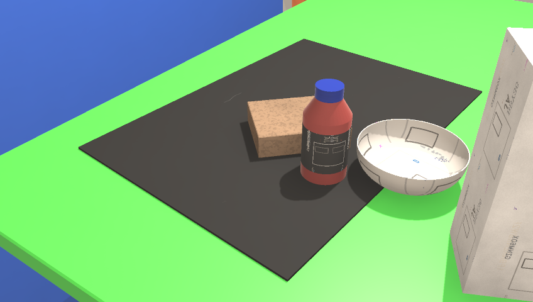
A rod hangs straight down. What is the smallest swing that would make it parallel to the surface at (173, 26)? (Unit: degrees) 0 degrees
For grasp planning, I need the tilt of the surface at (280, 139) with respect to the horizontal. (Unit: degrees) 89 degrees
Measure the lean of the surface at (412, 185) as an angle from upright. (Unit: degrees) 8 degrees
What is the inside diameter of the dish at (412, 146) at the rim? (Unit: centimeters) 11.8 centimetres
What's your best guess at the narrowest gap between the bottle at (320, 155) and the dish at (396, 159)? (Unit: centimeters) 0.9 centimetres
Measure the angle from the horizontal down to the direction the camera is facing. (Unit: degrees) 34 degrees
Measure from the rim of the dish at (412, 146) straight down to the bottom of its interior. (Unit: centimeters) 3.2 centimetres
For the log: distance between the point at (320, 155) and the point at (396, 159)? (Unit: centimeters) 10.8 centimetres
